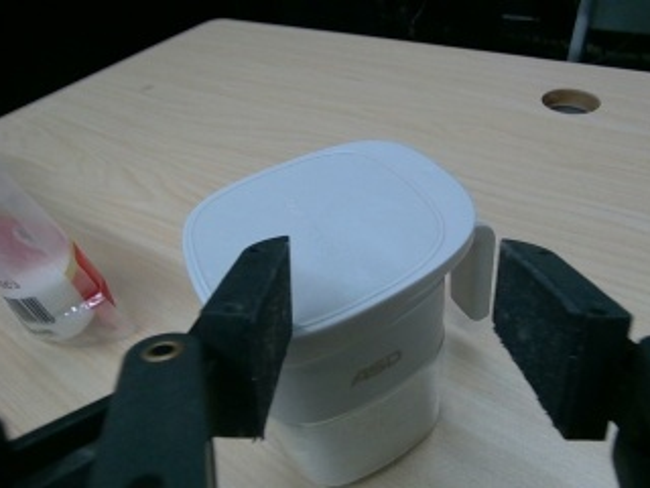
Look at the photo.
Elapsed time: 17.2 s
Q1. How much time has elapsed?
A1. 17.2 seconds

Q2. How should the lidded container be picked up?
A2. Keep it upright, gripping its handle

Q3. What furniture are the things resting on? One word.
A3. Table

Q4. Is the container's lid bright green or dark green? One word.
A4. White

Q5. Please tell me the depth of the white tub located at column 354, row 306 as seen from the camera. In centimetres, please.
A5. Roughly 12.0 centimetres from the viewpoint.

